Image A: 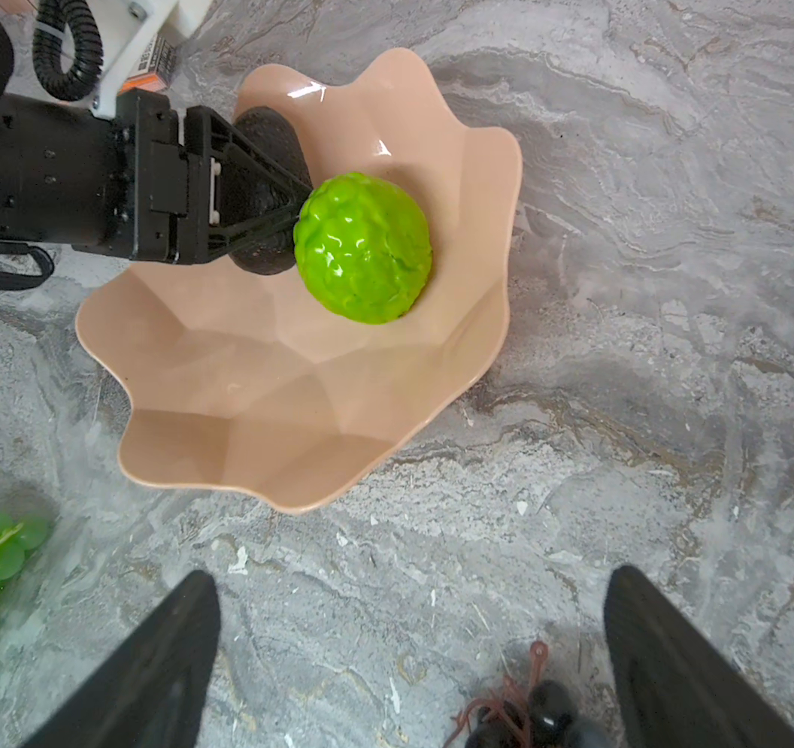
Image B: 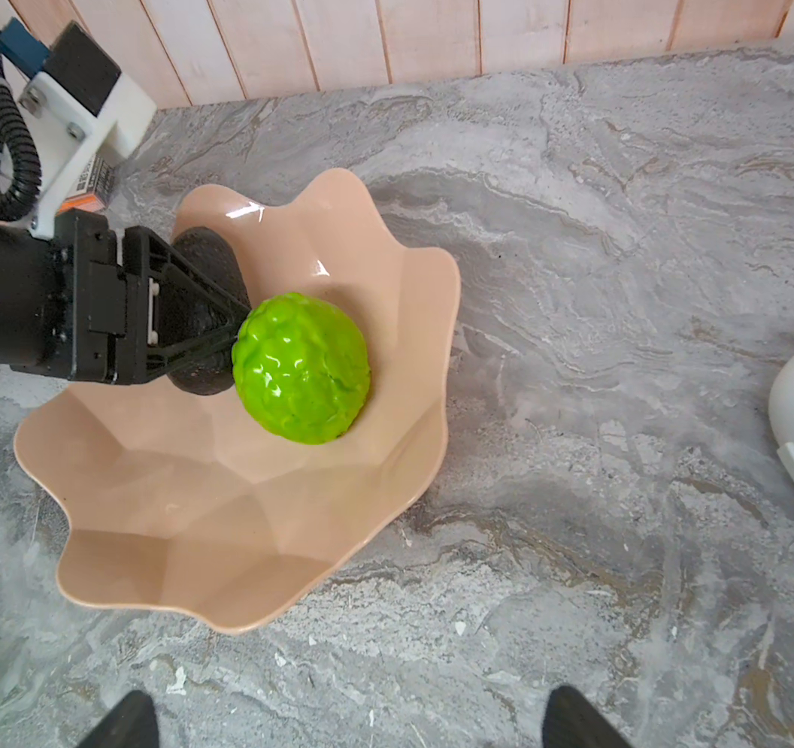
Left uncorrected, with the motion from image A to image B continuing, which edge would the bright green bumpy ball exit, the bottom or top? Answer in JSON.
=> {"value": "bottom"}
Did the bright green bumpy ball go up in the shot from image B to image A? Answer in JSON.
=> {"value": "yes"}
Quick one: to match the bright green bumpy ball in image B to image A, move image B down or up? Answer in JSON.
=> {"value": "up"}
